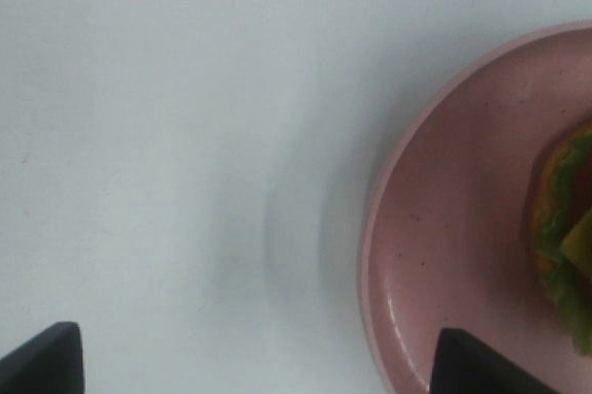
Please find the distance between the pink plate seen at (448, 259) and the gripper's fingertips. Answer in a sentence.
The gap between the jaw tips and the pink plate seen at (448, 259) is about 13.7 centimeters.
